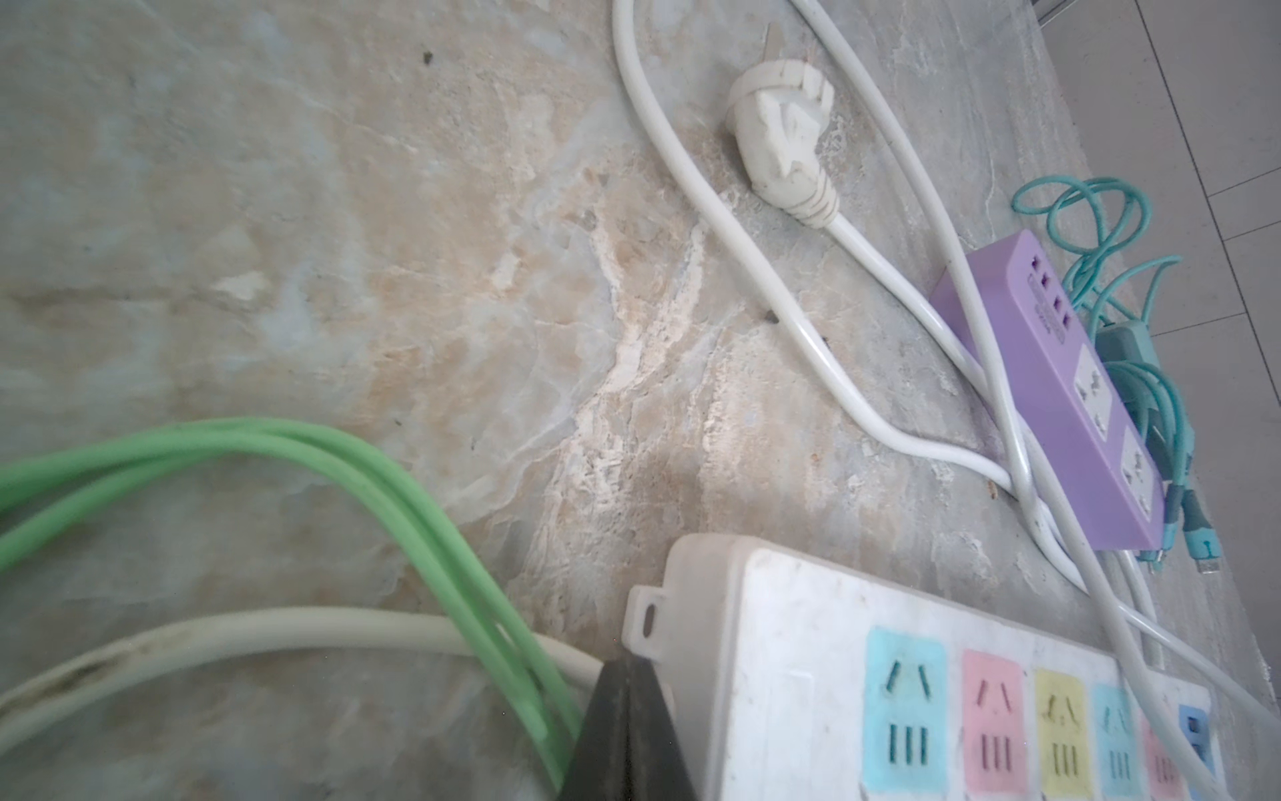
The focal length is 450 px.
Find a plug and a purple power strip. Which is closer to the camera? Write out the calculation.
Plug: pixel (780, 95), depth ≈ 14.4 cm
Purple power strip: pixel (1069, 404), depth ≈ 19.9 cm
Depths: 14.4 < 19.9
Answer: plug
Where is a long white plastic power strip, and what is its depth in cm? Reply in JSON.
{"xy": [842, 688], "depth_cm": 10.2}
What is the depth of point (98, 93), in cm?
8.4
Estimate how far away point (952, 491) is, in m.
0.197
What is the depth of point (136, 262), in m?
0.082
